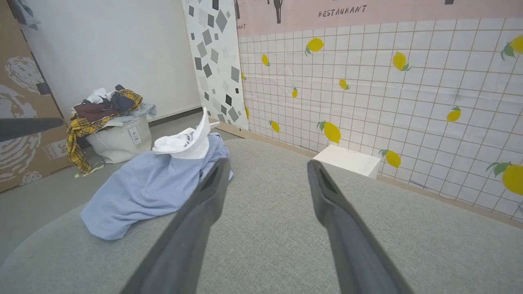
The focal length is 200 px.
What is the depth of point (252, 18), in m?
0.975
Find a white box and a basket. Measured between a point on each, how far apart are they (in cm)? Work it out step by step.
White box: pixel (347, 161), depth ≈ 80.4 cm
Basket: pixel (118, 141), depth ≈ 122.8 cm
Difference in the image plane ≈ 123.4 cm
Depth difference = 122.8 − 80.4 = 42.4 cm
Distance = √(difference in the image plane² + depth difference²) = √(123.4² + 42.4²) = 130.5 cm
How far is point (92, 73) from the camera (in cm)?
142.3
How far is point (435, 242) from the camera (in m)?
0.227
